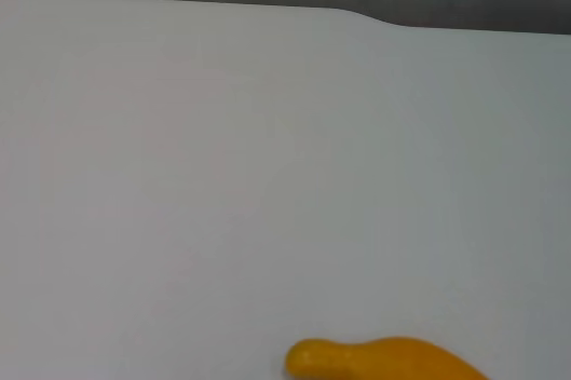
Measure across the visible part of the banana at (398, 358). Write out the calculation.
Actual span ≈ 7.0 cm
Endpoints: (285, 358), (461, 358)
Span in the image = 461 − 285 = 176 px
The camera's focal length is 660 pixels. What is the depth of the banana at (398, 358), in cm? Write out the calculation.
Depth = focal length × actual span / span in the image = 660 × 7.0 / 176 = 26.2 cm
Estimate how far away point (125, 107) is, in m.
0.422
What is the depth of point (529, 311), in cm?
31.2
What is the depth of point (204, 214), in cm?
35.0
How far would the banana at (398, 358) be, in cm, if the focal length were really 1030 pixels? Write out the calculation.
Depth = focal length × actual span / span in the image = 1030 × 7.0 / 176 = 41.0 cm
